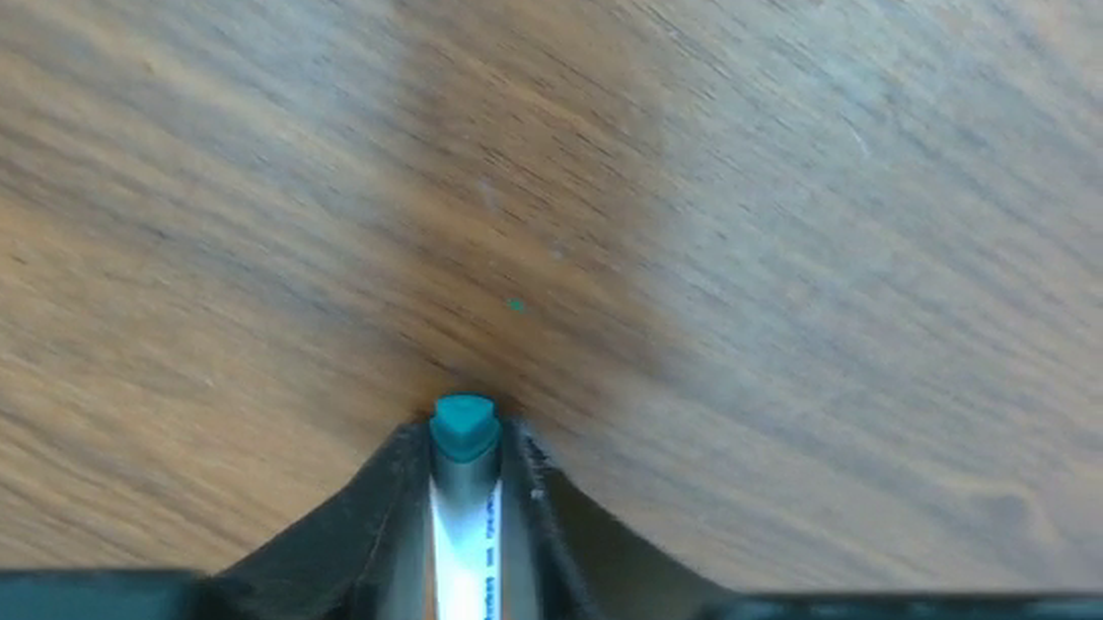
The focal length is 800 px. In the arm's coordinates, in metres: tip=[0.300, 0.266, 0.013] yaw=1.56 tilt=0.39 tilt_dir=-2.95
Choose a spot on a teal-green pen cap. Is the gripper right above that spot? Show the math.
Teal-green pen cap: pixel (465, 426)
Spot straight below the gripper: (462, 434)
Error right in the picture ≈ 0.002 m
Error up in the picture ≈ 0.008 m
Picture right, in the arm's axes = (cos(yaw), sin(yaw)) = (cos(1.56), sin(1.56)) = (0.011, 1.000)
Picture up, in the arm's axes = (-sin(yaw), cos(yaw)) = (-1.000, 0.011)
Move = error right × picture right + error up × picture up = 0.002 × (0.011, 1.000) + 0.008 × (-1.000, 0.011) = (-0.008, 0.002) m
Goal = tip + move = (0.300, 0.266) + (-0.008, 0.002) = (0.292, 0.268) m
Length of the move = √((-0.008)² + 0.002²) = 0.008 m
Lined up (within 0.02 m)? 0.008 < 0.02, so yes
